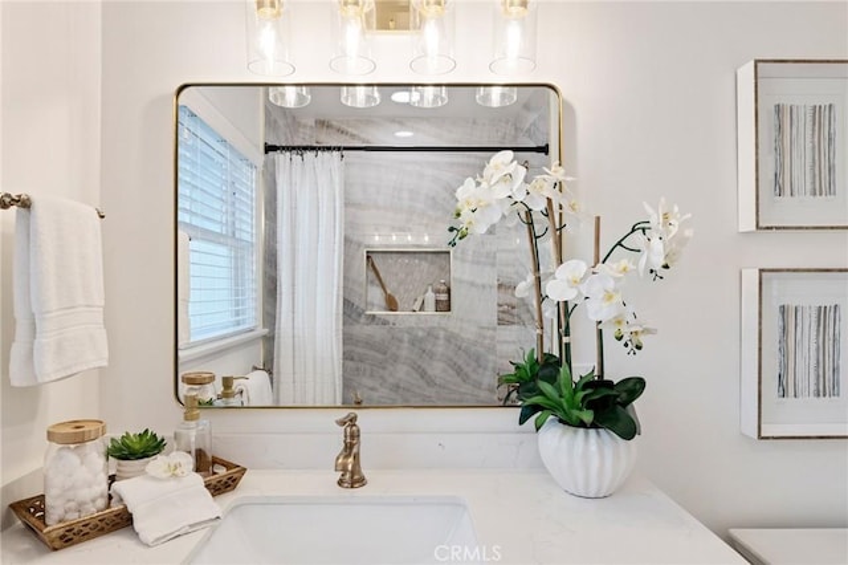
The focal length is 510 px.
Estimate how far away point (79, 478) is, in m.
0.954
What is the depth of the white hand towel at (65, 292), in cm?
100.0
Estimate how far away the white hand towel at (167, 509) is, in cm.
100.0
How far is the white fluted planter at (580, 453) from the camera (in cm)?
110.6
